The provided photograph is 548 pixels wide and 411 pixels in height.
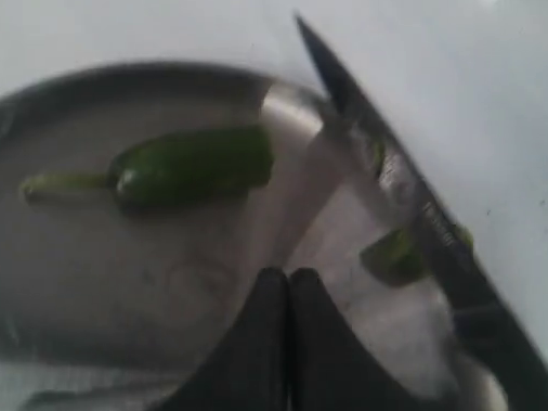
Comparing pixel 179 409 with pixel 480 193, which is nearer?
pixel 179 409

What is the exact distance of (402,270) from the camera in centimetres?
25.2

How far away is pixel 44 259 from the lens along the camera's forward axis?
0.644ft

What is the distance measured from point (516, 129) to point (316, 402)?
0.977 feet

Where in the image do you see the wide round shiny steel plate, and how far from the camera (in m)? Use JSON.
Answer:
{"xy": [153, 265], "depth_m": 0.210}

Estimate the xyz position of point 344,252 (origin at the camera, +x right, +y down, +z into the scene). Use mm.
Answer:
(33, 22, 244)

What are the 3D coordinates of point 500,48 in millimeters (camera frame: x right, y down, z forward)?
(148, -102, 339)

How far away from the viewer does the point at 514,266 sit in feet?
0.944

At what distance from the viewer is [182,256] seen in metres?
0.215

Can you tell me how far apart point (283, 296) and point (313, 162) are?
153 millimetres

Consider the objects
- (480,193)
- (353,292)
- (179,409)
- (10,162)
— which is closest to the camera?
(179,409)

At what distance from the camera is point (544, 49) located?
0.357 metres

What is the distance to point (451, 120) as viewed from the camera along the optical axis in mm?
301

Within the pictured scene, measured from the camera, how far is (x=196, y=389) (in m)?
0.073

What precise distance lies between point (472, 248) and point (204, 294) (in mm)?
146

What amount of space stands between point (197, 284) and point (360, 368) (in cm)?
14.3

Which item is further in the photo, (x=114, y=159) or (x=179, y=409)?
(x=114, y=159)

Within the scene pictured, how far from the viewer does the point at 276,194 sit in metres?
0.238
